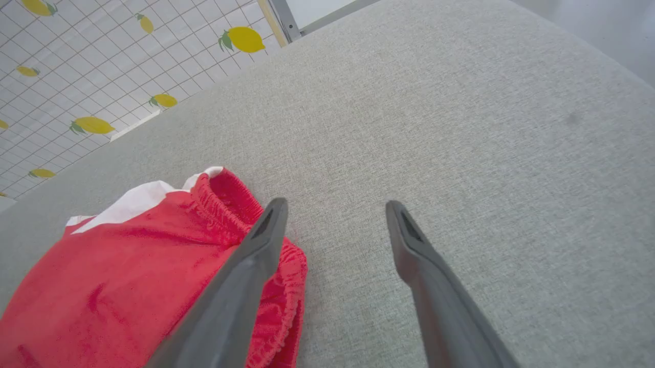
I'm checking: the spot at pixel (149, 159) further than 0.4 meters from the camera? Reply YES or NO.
NO
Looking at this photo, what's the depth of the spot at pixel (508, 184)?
Close to 15.6 centimeters.
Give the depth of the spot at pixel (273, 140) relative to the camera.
It's about 23.3 centimeters away.
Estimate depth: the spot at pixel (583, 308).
It's roughly 11.9 centimeters from the lens.
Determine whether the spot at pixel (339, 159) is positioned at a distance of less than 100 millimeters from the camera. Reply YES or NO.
NO
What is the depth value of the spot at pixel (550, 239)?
Around 13.6 centimeters.
